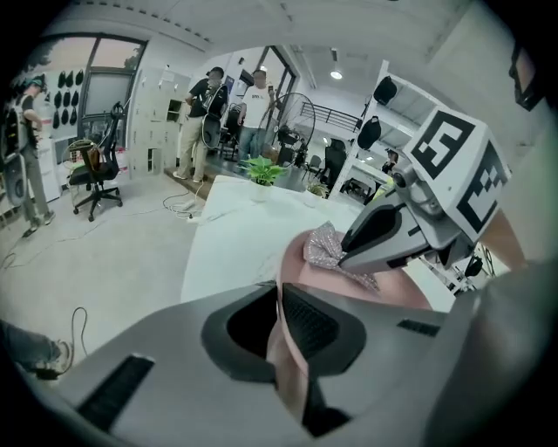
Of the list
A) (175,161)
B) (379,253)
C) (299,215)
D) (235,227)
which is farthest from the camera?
(175,161)

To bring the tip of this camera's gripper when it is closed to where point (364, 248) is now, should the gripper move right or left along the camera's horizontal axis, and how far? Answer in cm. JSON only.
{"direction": "right", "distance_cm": 9.0}

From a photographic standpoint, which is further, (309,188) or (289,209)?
(309,188)

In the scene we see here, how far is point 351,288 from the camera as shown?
0.150m

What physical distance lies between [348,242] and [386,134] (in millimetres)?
1450

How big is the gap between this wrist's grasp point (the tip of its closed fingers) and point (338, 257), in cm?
8.2

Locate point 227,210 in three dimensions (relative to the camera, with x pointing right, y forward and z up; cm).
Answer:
(-9.4, 23.4, 1.7)

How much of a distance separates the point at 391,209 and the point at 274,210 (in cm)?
22.6

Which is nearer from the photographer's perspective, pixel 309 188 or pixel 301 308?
pixel 301 308

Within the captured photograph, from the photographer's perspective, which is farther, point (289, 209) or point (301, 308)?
point (289, 209)

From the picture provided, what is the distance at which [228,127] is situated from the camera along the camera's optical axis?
3.178m

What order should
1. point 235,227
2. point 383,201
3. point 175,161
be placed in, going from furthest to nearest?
point 175,161, point 235,227, point 383,201

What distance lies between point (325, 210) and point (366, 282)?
302 mm

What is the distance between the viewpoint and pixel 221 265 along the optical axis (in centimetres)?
13.6

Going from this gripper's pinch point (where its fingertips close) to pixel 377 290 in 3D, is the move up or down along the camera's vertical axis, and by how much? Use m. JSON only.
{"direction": "down", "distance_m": 0.050}

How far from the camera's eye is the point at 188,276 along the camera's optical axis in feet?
0.358

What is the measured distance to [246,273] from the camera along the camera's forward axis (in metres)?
0.139

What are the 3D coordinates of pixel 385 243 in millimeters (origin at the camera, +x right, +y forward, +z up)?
(110, 111, -24)

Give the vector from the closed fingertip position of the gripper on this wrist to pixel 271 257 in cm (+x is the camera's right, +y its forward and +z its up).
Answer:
(-1.7, 6.5, 0.2)

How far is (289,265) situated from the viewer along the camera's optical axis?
0.454 ft

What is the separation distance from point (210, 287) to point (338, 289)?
14.9 cm

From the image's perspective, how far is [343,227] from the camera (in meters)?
0.355

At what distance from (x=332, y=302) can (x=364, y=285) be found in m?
0.126

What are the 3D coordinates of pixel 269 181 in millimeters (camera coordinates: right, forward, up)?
(-18, 287, 87)

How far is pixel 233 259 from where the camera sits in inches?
5.88

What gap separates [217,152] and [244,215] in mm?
4046

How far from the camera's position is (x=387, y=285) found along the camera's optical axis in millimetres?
154
